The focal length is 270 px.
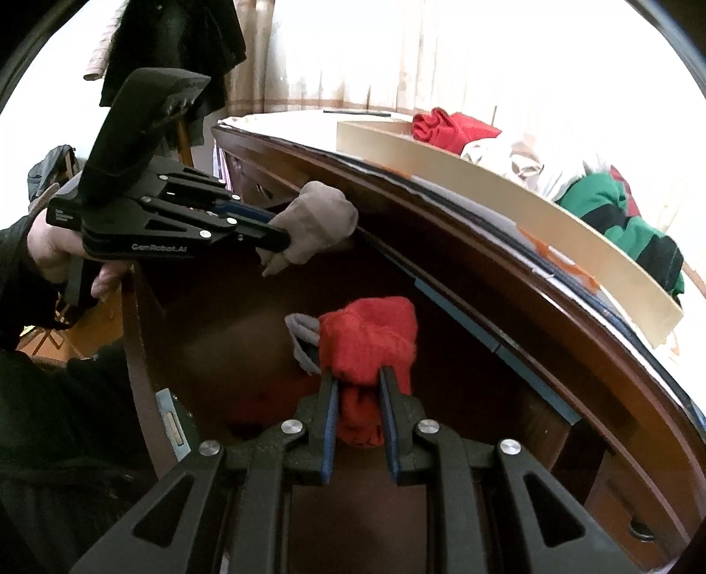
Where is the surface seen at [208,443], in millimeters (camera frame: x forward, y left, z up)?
(65, 44, -43)

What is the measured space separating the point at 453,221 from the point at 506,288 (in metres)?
0.048

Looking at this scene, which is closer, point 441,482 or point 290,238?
point 441,482

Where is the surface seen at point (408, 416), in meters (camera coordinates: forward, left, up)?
(0.084, -0.018, -0.038)

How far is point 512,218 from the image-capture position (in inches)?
5.23

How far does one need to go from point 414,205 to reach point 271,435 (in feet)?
0.481

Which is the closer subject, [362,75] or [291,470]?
[291,470]

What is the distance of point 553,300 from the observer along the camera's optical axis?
0.346 ft

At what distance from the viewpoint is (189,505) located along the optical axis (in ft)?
0.137

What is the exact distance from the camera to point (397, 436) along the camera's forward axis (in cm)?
7.5

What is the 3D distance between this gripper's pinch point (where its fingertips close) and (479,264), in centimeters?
8.8

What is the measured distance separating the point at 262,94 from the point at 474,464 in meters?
1.683

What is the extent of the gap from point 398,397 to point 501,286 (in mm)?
84

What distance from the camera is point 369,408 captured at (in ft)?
0.357

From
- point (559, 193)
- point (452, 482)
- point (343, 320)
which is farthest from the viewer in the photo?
point (559, 193)

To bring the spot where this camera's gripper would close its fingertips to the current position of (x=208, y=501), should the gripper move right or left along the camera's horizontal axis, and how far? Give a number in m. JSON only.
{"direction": "left", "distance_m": 0.037}

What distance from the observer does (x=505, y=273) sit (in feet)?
0.405

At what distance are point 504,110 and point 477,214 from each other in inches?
26.63

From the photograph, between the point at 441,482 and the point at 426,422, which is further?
the point at 426,422

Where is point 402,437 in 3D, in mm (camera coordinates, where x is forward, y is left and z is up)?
(74, -15, -41)

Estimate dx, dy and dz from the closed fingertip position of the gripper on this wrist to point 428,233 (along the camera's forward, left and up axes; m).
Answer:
(0.028, -0.044, 0.077)

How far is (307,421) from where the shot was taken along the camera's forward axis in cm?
8.4

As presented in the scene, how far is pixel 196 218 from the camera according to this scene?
0.463 feet

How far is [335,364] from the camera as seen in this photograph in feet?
0.353

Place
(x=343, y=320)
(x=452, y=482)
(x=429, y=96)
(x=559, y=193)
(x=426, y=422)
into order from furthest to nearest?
(x=429, y=96)
(x=559, y=193)
(x=343, y=320)
(x=426, y=422)
(x=452, y=482)

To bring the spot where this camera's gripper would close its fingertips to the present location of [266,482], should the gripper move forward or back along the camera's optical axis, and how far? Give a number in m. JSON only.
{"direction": "back", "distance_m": 0.076}

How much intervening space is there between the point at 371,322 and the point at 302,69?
127.1 centimetres
